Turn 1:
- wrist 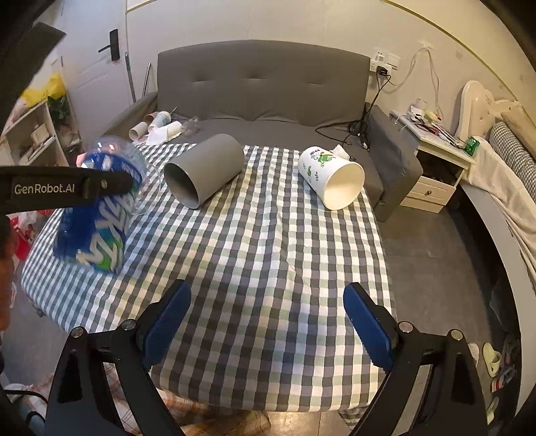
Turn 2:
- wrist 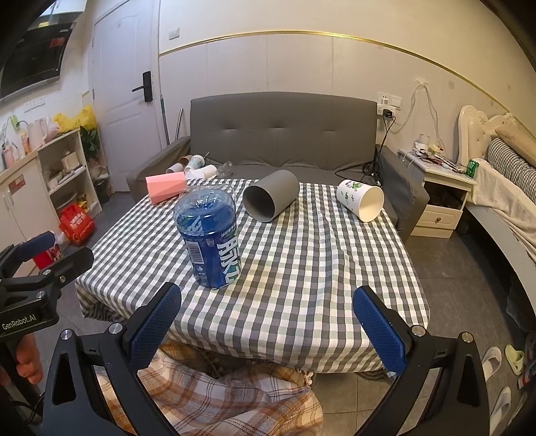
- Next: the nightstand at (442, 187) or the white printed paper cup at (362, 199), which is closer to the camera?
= white printed paper cup
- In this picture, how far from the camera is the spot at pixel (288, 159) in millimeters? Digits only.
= 1163
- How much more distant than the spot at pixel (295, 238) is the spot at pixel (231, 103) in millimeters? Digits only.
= 743
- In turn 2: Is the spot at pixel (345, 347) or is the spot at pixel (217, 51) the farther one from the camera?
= spot at pixel (217, 51)
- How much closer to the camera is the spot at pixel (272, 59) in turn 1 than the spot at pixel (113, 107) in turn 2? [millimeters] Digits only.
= 437
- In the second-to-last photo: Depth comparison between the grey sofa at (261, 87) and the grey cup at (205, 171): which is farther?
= grey sofa
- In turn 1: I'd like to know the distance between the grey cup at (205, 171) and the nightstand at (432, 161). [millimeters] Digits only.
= 1255
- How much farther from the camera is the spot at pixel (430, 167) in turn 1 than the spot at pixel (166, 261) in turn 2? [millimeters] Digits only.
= 608
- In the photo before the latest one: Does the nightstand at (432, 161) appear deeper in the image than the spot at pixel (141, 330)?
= yes
